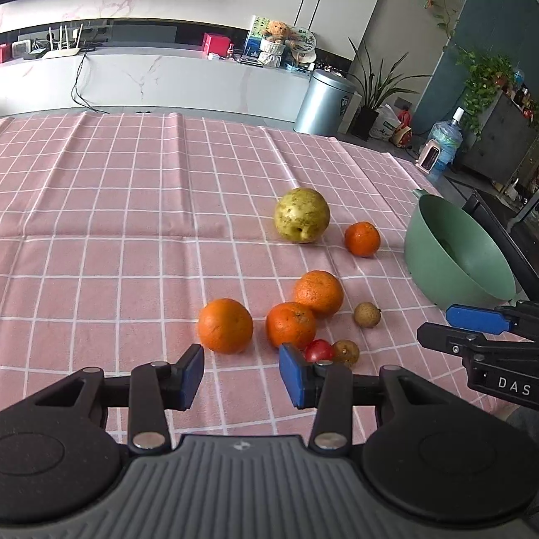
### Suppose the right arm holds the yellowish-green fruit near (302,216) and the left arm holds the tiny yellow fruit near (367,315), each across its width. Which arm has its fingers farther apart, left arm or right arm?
right arm

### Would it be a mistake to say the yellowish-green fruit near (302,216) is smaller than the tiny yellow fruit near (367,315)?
yes

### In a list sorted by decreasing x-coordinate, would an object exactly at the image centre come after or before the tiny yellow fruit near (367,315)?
after

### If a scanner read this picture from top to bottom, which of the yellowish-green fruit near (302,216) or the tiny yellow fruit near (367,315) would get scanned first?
the yellowish-green fruit

